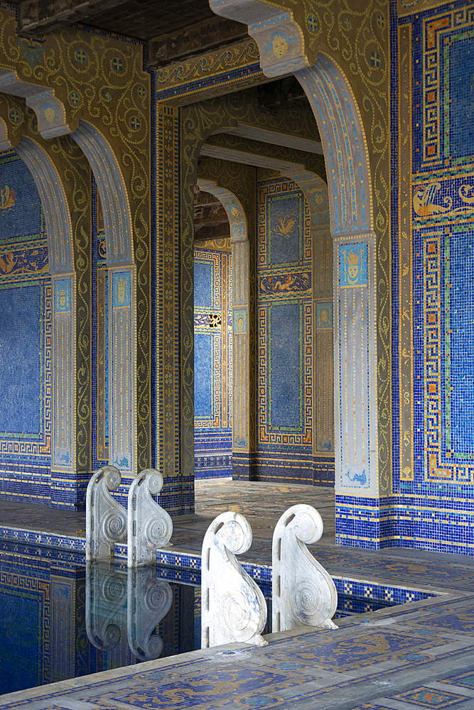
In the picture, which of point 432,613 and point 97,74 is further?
point 97,74

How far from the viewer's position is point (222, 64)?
823 centimetres

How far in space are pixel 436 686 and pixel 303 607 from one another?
126cm

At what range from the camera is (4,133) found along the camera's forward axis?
8.78 m

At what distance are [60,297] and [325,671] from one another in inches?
266

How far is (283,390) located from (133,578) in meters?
6.46

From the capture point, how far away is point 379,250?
6.84 metres

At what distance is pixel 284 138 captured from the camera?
10414 mm

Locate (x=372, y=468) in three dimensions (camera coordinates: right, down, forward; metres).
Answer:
(1.02, 0.85, 6.80)

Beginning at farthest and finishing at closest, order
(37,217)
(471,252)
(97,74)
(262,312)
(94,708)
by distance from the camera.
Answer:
1. (262,312)
2. (37,217)
3. (97,74)
4. (471,252)
5. (94,708)

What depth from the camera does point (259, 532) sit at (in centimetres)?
764

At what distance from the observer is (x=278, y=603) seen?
4.77m

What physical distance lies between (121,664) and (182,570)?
193cm

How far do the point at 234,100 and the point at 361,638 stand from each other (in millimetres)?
6750

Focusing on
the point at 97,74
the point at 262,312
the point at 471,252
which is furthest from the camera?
the point at 262,312

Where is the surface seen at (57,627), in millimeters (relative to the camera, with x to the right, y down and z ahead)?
(-1105, 1686, 5570)

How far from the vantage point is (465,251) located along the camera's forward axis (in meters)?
6.66

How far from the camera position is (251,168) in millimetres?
13094

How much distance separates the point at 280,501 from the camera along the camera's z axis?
10.2 metres

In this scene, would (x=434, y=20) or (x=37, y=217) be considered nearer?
(x=434, y=20)

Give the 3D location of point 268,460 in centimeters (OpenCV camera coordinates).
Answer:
(45, 151, 1295)

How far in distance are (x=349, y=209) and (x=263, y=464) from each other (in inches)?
264

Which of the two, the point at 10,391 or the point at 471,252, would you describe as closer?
the point at 471,252
